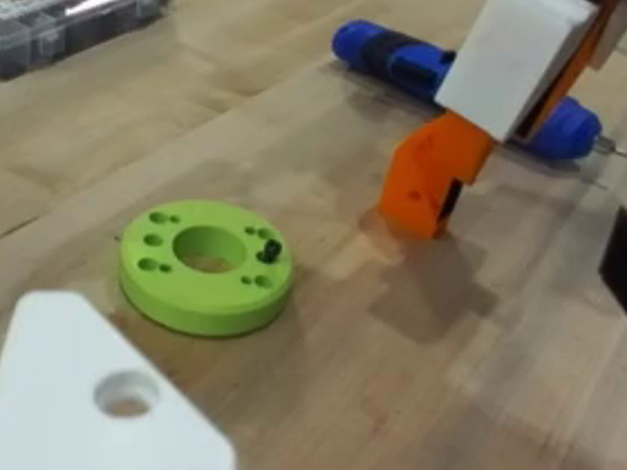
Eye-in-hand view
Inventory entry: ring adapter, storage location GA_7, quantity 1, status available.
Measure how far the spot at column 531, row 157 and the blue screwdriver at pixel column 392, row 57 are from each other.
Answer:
12.3 centimetres
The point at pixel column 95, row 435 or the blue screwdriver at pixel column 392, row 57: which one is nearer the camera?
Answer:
The point at pixel column 95, row 435
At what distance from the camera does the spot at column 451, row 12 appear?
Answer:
77.2 centimetres
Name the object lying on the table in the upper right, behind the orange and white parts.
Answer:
A blue powered screwdriver
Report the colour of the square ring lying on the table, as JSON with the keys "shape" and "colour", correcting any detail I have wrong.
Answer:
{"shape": "round, not square", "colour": "lime green"}
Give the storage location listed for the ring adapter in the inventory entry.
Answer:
The ring adapter's storage location is GA_7.
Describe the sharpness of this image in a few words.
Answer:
Soft and slightly blurry
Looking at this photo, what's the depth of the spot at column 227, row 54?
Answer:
62.2 centimetres
